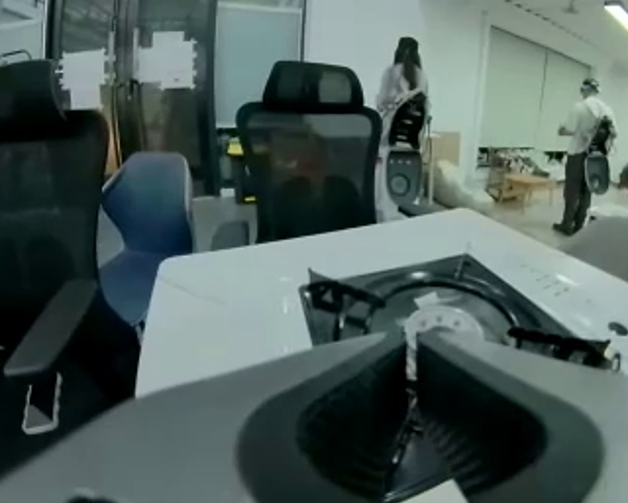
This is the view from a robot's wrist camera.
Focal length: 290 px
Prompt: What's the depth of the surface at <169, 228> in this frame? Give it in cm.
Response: 116.1

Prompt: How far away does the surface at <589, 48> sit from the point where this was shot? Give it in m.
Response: 2.966

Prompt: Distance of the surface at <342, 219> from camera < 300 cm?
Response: Yes

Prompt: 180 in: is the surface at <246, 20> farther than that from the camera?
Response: No

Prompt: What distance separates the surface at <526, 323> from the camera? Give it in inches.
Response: 8.9

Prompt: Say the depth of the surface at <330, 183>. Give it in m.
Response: 1.058

